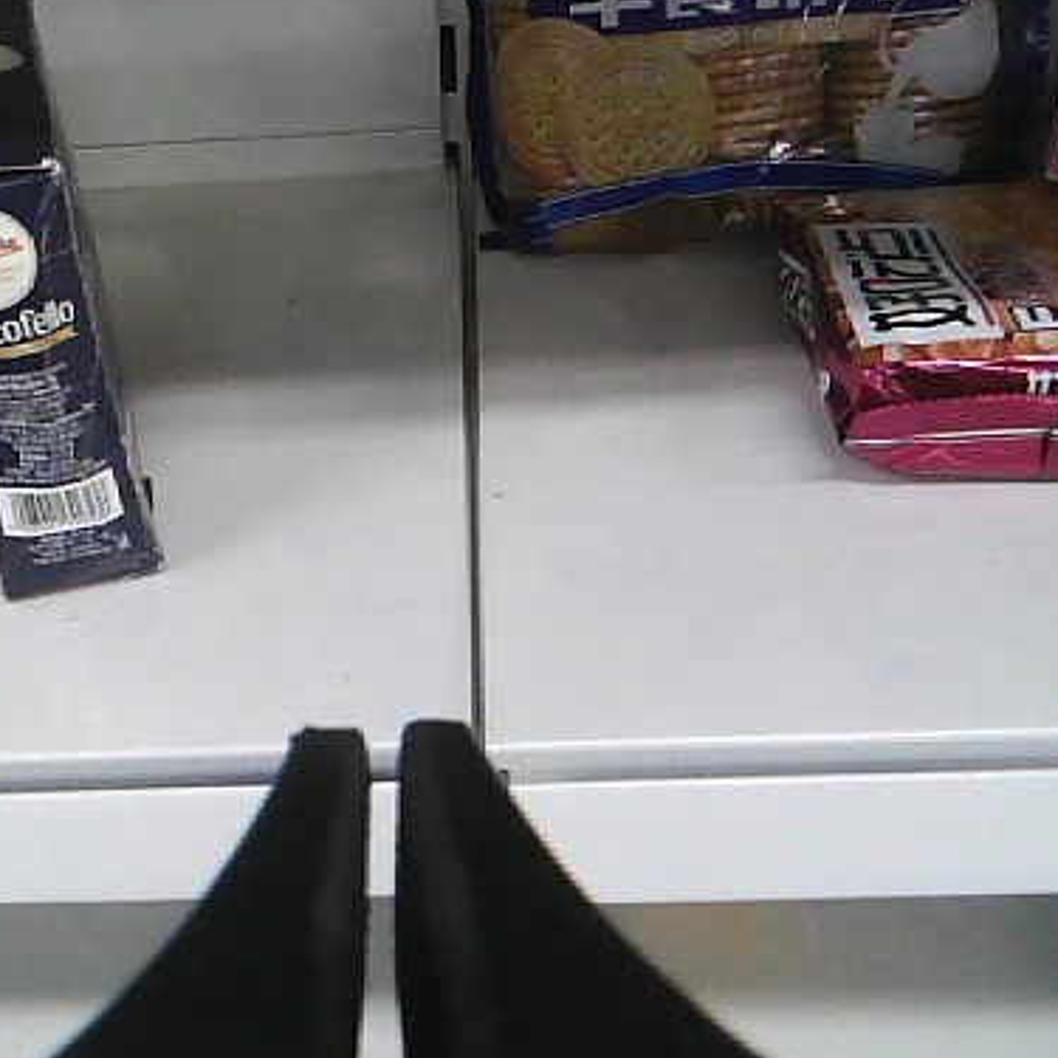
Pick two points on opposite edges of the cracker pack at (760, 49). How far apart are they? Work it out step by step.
True span ≈ 18.5 cm
Endpoints: (475, 49), (1031, 49)
Span in the image = 1031 − 475 = 556 px
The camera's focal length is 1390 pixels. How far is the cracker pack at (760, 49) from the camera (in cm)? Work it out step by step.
Distance = focal length × true span / span in the image = 1390 × 18.5 / 556 = 46.2 cm
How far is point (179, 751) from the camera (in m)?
0.322
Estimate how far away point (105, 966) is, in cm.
62.8
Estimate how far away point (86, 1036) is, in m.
0.072
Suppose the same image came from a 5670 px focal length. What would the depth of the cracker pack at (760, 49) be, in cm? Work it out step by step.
Distance = focal length × true span / span in the image = 5670 × 18.5 / 556 = 188.7 cm
